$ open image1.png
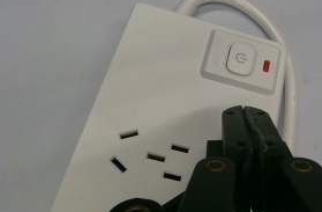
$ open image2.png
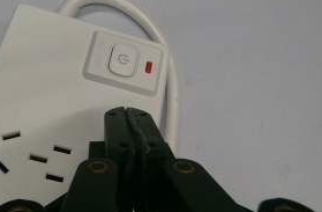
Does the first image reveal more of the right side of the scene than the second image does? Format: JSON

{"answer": "no"}

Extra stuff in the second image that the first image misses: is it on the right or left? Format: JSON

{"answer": "right"}

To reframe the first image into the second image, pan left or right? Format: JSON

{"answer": "right"}

